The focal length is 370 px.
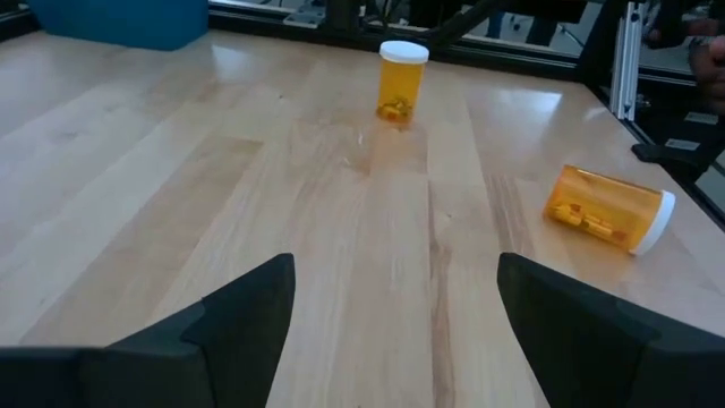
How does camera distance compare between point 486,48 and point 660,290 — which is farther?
point 486,48

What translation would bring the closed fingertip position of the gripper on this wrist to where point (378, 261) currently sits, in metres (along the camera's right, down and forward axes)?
(-0.002, 0.014, 0.113)

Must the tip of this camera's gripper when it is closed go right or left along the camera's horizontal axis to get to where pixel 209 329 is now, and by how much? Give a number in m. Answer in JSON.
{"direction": "left", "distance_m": 0.037}

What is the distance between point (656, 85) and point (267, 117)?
0.526 m

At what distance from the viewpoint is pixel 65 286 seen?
0.610 feet

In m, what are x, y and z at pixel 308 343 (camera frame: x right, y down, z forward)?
(-0.027, 0.066, 0.176)

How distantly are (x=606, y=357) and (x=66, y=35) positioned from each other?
60.3 centimetres

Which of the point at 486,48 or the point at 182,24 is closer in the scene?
the point at 182,24

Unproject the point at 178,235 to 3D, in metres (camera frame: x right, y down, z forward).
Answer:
(-0.113, 0.017, 0.221)

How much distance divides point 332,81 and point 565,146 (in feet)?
0.861

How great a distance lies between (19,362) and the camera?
0.035 metres

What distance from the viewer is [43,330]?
0.167 metres

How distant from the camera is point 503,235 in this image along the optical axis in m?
0.252

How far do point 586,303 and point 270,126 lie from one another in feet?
1.002

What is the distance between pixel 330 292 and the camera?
0.200m

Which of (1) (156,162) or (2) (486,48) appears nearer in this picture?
(1) (156,162)

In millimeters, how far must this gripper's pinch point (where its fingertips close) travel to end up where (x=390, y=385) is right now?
83

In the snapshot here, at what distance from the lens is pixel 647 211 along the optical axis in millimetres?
231

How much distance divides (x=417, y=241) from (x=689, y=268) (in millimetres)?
187

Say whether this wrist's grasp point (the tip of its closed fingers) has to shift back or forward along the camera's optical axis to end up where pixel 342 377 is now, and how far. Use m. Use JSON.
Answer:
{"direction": "forward", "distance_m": 0.056}

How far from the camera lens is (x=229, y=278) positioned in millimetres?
201

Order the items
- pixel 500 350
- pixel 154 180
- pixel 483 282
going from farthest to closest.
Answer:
1. pixel 154 180
2. pixel 483 282
3. pixel 500 350

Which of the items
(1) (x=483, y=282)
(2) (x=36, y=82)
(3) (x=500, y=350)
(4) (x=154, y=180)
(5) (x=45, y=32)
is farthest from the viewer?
(5) (x=45, y=32)

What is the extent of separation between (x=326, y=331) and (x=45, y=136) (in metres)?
0.279

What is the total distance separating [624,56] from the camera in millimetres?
450

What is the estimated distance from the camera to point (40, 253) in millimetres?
200

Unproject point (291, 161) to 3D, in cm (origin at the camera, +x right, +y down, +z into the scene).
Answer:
(-5.9, -3.7, 29.3)
